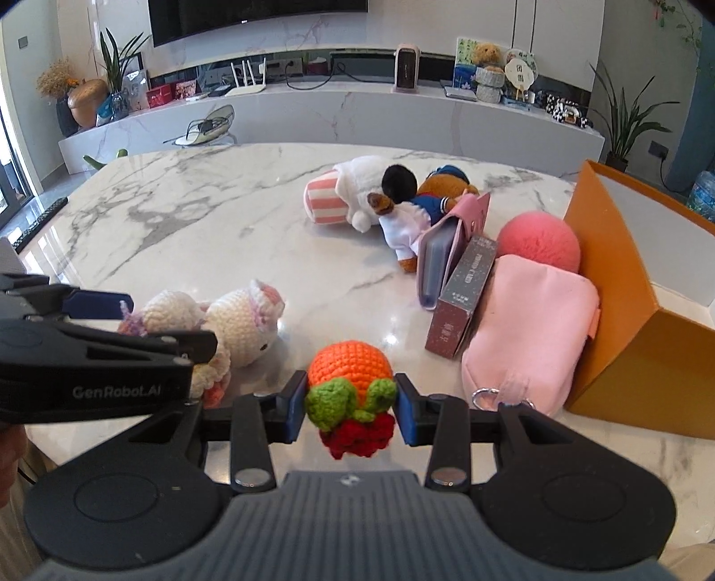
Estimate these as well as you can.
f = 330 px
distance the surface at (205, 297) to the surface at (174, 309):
12.3 centimetres.
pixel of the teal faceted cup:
No teal faceted cup in this image.
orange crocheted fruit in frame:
Yes.
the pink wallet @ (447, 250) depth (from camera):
23.3 centimetres.
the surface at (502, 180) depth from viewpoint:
45.1 centimetres.
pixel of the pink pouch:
(532, 330)
